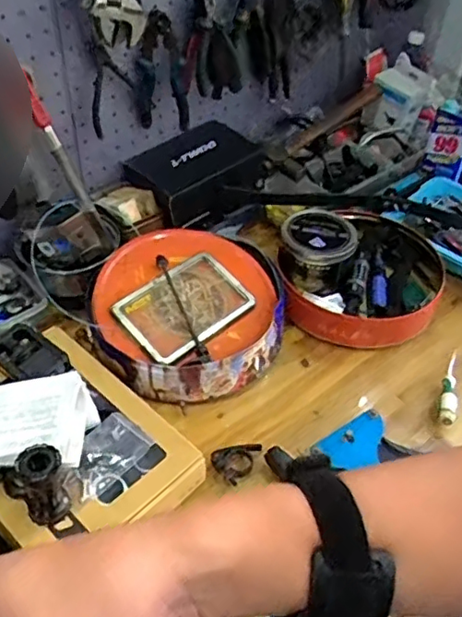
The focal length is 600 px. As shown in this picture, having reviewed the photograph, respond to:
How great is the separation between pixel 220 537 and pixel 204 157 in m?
0.885

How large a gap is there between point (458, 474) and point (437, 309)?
784 mm

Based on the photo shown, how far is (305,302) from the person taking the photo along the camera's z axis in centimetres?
93.8

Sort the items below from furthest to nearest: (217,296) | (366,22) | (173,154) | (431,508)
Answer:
1. (366,22)
2. (173,154)
3. (217,296)
4. (431,508)

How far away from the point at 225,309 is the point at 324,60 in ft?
1.950

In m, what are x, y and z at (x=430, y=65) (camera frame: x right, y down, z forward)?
(0.434, -0.528, 1.322)

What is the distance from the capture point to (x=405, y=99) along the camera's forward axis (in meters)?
1.232

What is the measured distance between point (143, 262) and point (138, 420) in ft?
0.868

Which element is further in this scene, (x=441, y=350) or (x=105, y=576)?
(x=441, y=350)

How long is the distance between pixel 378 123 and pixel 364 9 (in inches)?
9.07

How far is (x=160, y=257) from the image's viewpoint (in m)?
0.921

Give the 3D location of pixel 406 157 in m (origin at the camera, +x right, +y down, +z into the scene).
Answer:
(0.360, -0.310, 1.241)

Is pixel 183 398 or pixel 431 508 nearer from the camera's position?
pixel 431 508

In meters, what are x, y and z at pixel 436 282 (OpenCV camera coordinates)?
(0.363, -0.045, 1.062)

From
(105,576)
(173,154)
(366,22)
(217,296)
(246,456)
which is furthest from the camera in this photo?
(366,22)

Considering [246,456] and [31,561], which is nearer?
[31,561]

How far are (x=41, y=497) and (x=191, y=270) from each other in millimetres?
414

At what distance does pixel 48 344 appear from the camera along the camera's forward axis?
82.3 cm

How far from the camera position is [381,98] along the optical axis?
1.268 meters

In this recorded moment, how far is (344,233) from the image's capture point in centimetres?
99.8

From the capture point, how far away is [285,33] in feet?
3.562

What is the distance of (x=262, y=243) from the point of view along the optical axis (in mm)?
1073

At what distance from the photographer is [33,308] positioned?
97.2 centimetres
